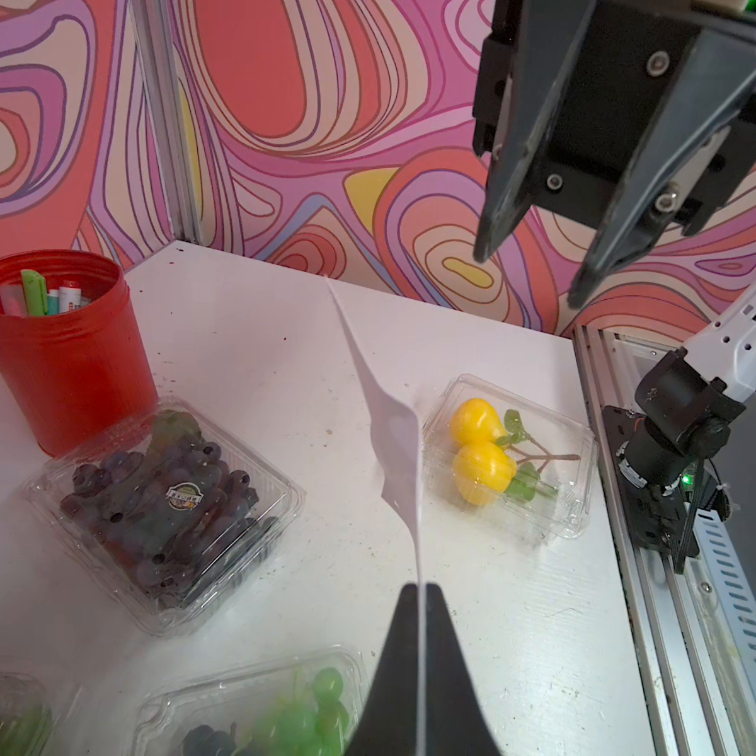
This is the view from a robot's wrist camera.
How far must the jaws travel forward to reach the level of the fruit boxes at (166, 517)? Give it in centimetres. ~17.0 centimetres.
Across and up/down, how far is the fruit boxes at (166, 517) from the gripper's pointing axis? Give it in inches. Left: 7.3 inches; down: 5.6 inches.
